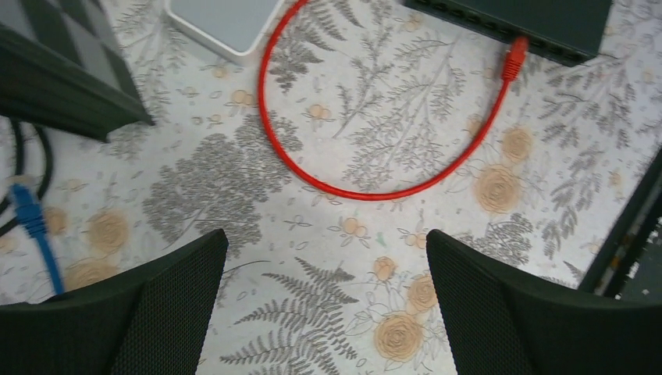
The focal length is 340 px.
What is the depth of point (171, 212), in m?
0.253
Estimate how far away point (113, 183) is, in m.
0.249
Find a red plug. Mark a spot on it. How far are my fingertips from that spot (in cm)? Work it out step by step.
Where the fingertips would meet: at (327, 233), depth ≈ 14.9 cm
Red plug: at (516, 56), depth ≈ 26.6 cm
Ahead = object depth − fingertip depth = 26.6 − 14.9 = 11.7 cm
Right of the fingertips ≈ 14.9 cm
Down from the fingertips ≈ -12.6 cm
Total distance = √(ahead² + right² + down²) = √(11.7² + 14.9² + (-12.6)²) = 22.8 cm
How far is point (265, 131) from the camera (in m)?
0.260
